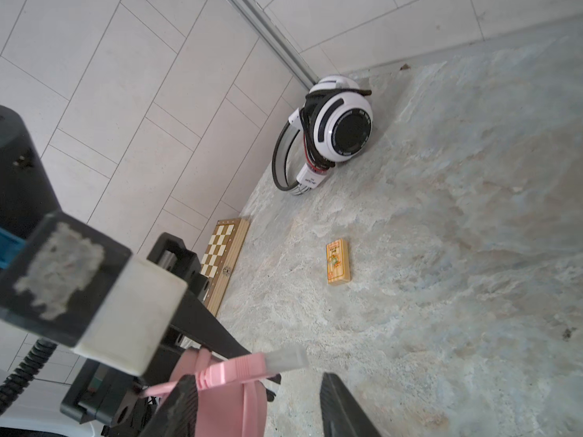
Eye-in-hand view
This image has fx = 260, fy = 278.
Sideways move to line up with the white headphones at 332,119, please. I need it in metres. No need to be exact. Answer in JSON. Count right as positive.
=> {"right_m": 0.12}
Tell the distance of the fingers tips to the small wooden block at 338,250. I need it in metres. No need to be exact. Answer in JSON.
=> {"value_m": 0.31}
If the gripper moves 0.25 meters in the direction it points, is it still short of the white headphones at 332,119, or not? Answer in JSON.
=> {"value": true}
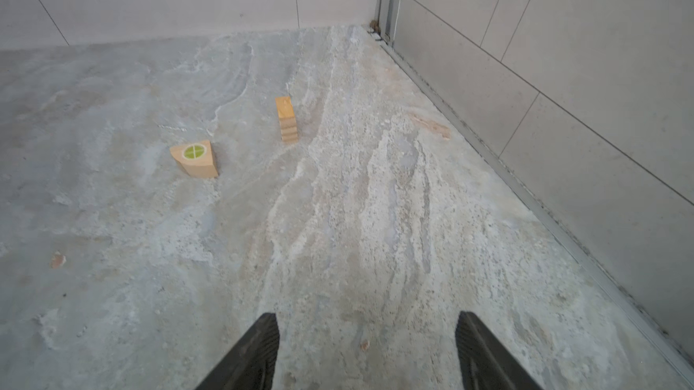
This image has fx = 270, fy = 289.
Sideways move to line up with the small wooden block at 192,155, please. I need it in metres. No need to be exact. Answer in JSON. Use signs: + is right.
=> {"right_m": -0.14}
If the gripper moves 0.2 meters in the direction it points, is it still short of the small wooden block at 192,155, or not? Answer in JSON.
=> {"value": false}
